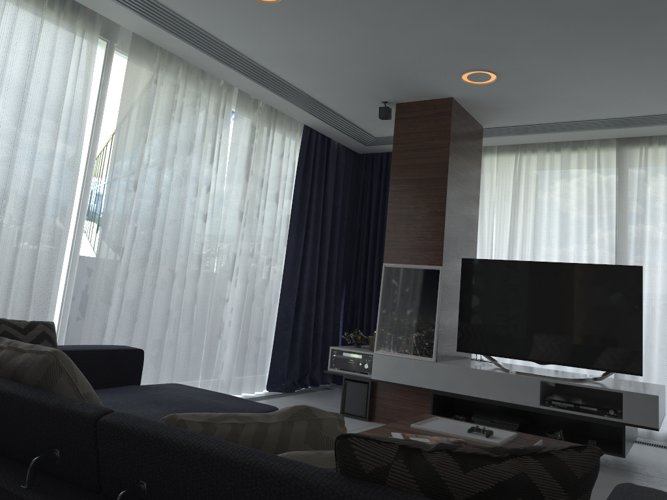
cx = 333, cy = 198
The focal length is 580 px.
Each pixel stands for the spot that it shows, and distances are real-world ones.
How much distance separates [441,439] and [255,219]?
3012 mm

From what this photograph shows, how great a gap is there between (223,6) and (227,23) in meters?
0.23

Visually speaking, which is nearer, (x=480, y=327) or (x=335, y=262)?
(x=480, y=327)

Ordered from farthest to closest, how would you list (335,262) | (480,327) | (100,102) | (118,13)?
(335,262) → (480,327) → (100,102) → (118,13)

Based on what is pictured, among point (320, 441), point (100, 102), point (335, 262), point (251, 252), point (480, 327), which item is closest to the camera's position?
point (320, 441)

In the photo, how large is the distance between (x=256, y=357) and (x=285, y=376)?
486mm

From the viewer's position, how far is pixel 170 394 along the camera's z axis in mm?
2939

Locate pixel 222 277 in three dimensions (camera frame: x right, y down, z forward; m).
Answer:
(-0.92, 0.65, 4.76)

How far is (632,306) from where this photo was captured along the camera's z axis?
12.3ft

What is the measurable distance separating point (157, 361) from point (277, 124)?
7.87 ft

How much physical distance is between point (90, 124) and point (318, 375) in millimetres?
3348

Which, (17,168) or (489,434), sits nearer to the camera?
(489,434)

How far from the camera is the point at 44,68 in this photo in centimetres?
352

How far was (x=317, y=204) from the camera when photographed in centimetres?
590

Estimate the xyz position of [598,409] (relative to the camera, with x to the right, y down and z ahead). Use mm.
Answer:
(1643, 1307, 3570)

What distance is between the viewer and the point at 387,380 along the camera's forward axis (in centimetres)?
433

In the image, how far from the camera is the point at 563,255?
5284 mm

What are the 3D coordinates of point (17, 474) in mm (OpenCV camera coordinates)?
(-686, 598, 1248)

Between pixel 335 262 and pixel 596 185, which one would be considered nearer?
pixel 596 185

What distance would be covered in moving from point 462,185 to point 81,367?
3.12 m

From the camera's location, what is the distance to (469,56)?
382cm

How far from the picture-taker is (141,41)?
13.4 ft

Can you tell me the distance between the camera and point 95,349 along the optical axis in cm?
306
